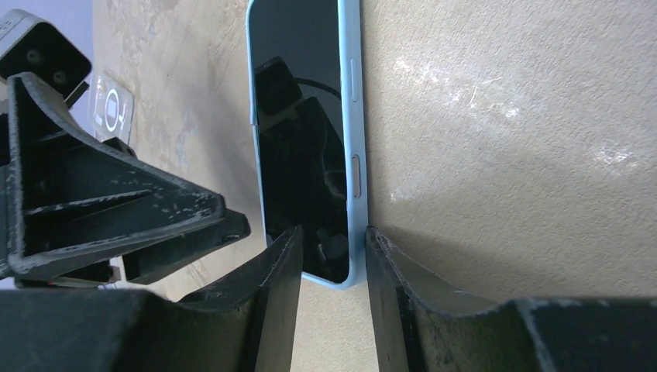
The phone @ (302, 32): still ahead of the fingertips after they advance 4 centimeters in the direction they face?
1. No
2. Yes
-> 2
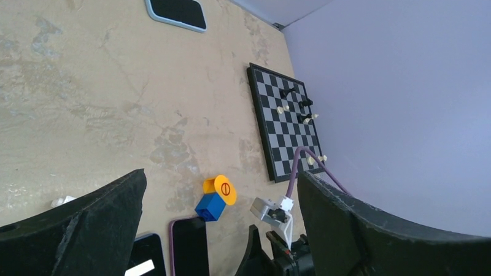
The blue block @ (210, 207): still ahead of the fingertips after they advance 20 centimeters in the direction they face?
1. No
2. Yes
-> 1
